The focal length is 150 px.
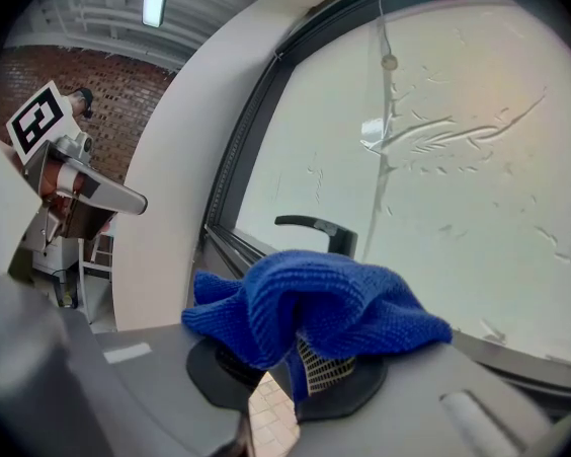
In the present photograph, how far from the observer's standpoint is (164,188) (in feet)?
1.345

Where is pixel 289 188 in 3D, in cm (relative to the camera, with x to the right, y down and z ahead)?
(0.7, -7.9, 30.0)

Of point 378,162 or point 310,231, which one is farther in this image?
point 310,231

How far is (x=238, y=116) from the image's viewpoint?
1.612ft

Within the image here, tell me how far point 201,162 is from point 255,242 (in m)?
0.364

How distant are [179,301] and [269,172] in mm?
567

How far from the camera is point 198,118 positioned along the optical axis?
417 millimetres

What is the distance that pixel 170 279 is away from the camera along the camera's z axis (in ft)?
1.514

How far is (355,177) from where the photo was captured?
19.1cm

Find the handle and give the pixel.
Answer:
(317, 224)

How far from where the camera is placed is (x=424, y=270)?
11.1cm

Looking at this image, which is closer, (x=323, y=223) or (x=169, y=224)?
(x=323, y=223)

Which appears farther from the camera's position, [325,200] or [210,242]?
[210,242]

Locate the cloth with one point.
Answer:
(317, 305)

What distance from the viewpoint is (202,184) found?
0.478 m

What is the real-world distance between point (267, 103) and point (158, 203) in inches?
19.52

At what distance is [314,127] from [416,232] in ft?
0.907

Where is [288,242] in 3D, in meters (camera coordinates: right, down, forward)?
(0.004, 0.025, 0.268)

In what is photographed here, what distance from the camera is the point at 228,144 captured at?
1.559 feet
